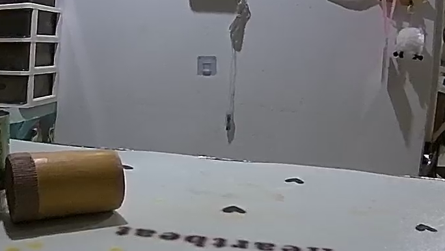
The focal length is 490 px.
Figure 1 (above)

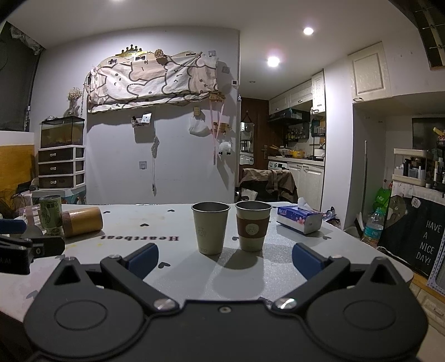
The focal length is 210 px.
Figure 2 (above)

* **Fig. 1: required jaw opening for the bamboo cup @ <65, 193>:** 69 millimeters
